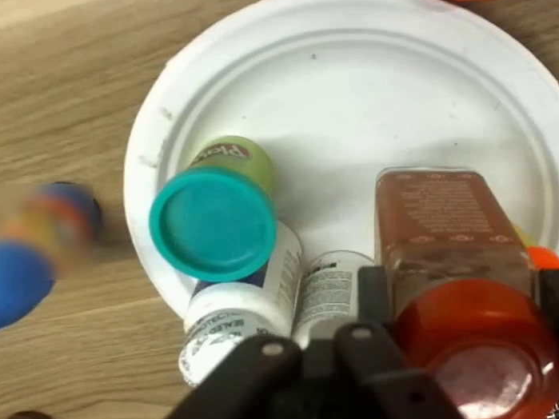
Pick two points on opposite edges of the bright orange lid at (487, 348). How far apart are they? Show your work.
Real size ≈ 4.1 cm
Endpoints: (428, 291), (550, 410)
Size in the image = √((550 − 428)² + (410 − 291)²) = 170 px
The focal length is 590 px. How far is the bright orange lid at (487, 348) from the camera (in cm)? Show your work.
Depth = focal length × real size ÷ size in the image = 590 × 4.1 ÷ 170 = 14.2 cm
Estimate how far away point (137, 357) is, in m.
0.354
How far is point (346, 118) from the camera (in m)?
0.266
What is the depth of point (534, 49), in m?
0.247
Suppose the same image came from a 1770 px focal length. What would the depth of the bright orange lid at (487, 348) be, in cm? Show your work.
Depth = focal length × real size ÷ size in the image = 1770 × 4.1 ÷ 170 = 42.7 cm
